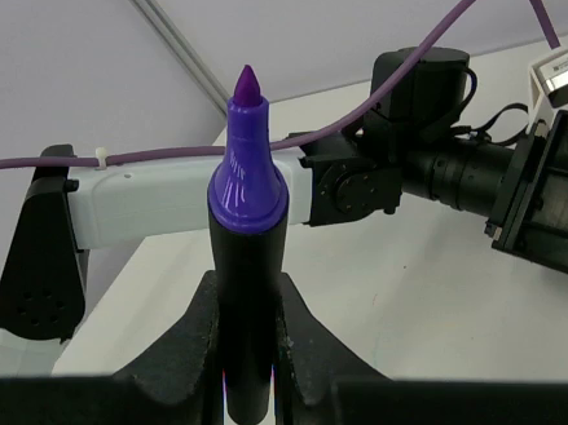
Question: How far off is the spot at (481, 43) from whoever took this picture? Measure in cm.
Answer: 72.2

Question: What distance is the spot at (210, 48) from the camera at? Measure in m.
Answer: 0.980

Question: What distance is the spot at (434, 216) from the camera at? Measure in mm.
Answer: 550

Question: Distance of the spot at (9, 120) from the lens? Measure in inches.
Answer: 30.9

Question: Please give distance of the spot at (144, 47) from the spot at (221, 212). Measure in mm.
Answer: 956

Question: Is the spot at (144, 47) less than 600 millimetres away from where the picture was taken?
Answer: No

